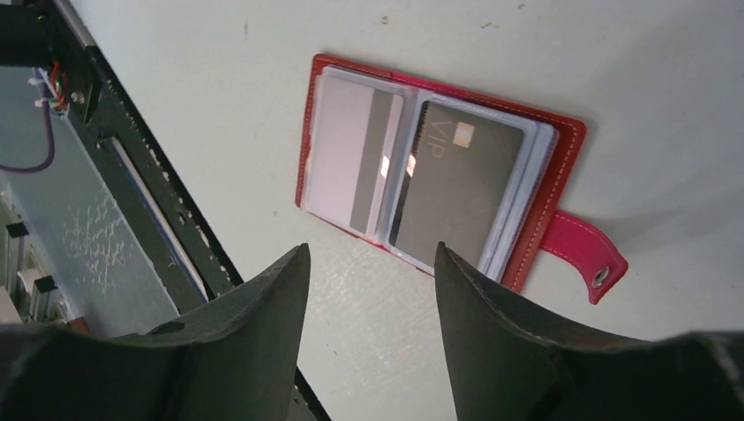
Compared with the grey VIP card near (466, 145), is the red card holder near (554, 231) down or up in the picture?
Down.
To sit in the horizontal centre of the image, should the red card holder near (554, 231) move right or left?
Left.
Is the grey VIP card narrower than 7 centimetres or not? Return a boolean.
True
